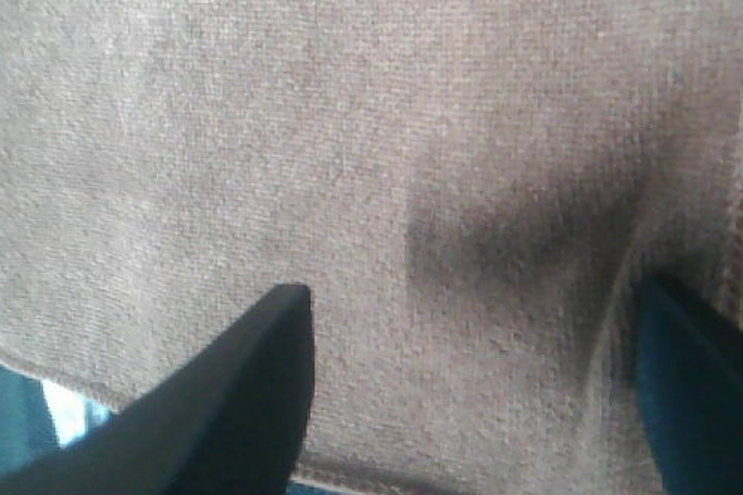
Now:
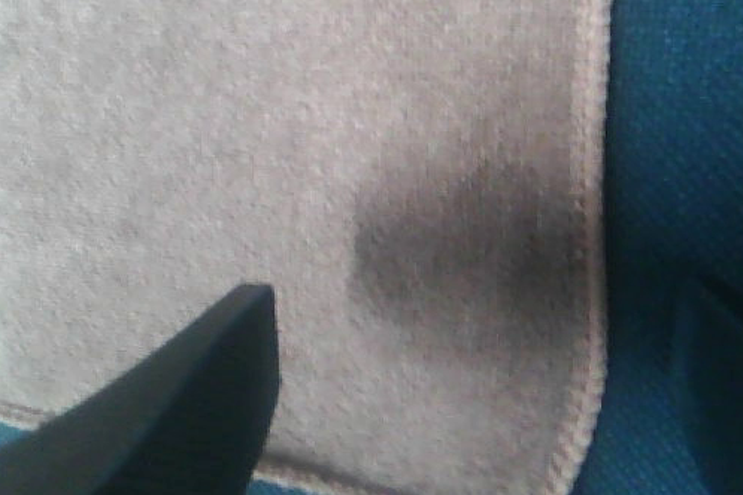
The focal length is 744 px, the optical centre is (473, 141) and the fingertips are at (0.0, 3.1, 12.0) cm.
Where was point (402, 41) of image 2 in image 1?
[550, 50]
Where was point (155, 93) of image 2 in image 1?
[298, 107]
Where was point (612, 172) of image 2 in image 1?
out of view
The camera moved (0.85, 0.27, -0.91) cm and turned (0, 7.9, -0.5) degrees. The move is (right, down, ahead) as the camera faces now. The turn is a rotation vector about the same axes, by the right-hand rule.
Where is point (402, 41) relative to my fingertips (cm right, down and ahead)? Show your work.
Same point in image 1: (550, 50)
Lens distortion: small
With the camera's turn undone = (550, 50) rotated by (0, -7.9, 0.5) degrees = (448, 51)
Disparity in x = 448 − 402 = 46 px
Pixels from centre = 448 − 473 = -25 px
Depth = (focal length × move right − pixels from centre × move ahead) / disparity = (744 × 0.85 − (-25) × (-0.91)) / 46 = (632.4 − 22.75) / 46 = 609.65 / 46 = 13.3 cm
Right of the camera = (x − centre x) × depth / focal length = (402 − 473) × 13.3 / 744 = -1.3 cm
Down from the camera = (y − centre y) × depth / focal length = (41 − 141) × 13.3 / 744 = -1.8 cm
From the fingertips = (right, down, depth) − fingertips = (-1.3, -1.8, 13.3) − (0.0, 3.1, 12.0) = (-1.3, -4.9, 1.3) cm
Is that point where the fingertips would close? no
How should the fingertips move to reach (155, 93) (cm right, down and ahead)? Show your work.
Same point in image 1: (298, 107)
Lens distortion: small, but the shift is too small to rely on once the turn is undone
Estimated depth ≈ 14.7 cm
Right of the camera = (x − centre x) × depth / focal length = (155 − 473) × 14.7 / 744 = -6.3 cm
Down from the camera = (y − centre y) × depth / focal length = (93 − 141) × 14.7 / 744 = -0.9 cm
From the fingertips = (right, down, depth) − fingertips = (-6.3, -0.9, 14.7) − (0.0, 3.1, 12.0) = (-6.3, -4.0, 2.7) cm
Is that point where the fingertips would close? no
